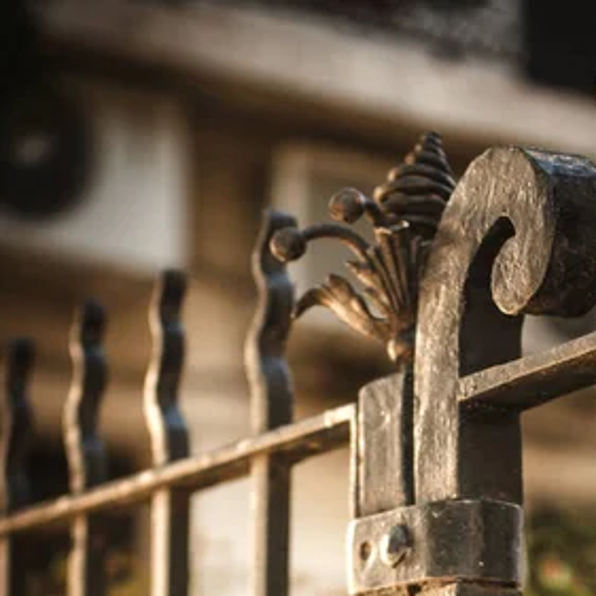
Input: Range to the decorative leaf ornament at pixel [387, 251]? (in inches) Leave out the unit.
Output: 56.1
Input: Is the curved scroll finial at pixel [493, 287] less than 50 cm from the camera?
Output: No.
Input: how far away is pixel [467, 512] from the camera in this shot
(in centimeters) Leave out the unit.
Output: 137.1
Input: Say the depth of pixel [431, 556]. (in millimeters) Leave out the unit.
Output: 1377
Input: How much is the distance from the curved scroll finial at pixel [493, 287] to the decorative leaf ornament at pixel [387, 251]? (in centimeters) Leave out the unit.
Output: 9.6
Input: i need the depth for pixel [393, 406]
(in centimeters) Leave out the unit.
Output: 143.4
